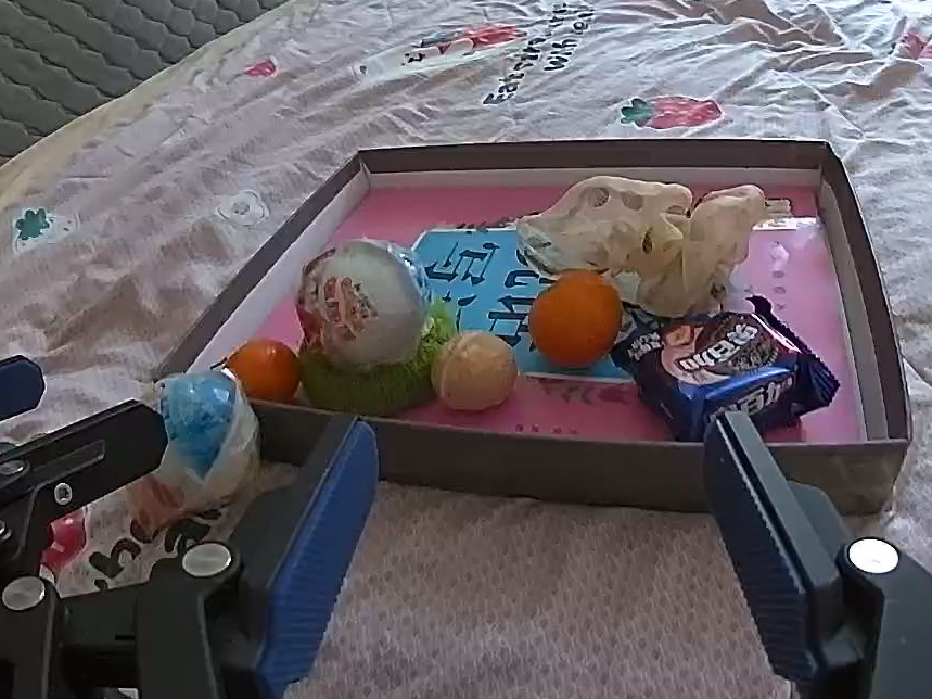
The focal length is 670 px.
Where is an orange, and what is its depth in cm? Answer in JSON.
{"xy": [578, 315], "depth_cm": 26.3}
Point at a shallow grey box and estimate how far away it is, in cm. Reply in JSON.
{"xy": [475, 461], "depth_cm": 22.3}
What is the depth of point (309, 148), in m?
0.494
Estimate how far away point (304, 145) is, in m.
0.498
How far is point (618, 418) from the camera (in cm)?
25.2
